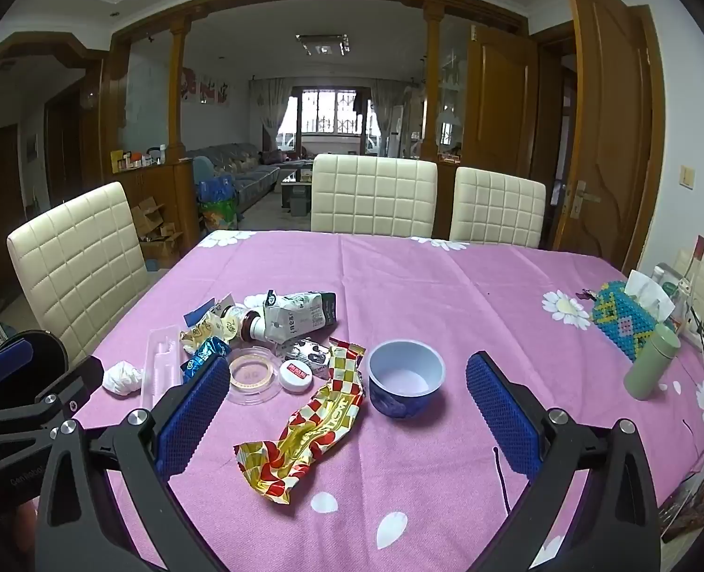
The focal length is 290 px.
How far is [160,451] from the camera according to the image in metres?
0.06

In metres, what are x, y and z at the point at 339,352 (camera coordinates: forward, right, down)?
(0.313, -0.013, 0.073)

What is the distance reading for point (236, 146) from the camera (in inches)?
173.63

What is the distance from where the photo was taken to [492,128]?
1.68 meters

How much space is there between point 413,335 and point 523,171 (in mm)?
2048

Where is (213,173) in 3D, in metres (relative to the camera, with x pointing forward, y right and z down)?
(2.554, -1.414, -1.142)

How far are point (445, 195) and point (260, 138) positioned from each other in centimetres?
478.0

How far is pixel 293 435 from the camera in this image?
0.24 metres

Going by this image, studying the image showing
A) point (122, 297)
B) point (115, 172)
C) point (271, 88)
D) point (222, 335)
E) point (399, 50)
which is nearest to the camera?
point (222, 335)

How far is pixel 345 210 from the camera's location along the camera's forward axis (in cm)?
89.6

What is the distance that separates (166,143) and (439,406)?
10.295 feet

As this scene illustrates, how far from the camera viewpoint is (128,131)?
1.84 metres

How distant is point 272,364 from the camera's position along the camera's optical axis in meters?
0.34

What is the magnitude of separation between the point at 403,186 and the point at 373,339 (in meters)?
0.61

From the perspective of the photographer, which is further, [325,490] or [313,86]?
[313,86]

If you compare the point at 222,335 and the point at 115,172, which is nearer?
the point at 222,335

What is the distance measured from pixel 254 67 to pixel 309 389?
5.57 metres

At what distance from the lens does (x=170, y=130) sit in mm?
1779

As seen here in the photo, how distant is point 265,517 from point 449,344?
32.6 centimetres

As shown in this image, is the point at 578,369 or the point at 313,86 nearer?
the point at 578,369

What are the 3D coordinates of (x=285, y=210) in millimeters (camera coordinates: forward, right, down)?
(3535, -852, -959)

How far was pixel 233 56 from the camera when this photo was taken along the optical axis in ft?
10.39

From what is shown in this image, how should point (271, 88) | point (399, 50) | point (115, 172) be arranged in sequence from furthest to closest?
1. point (271, 88)
2. point (399, 50)
3. point (115, 172)
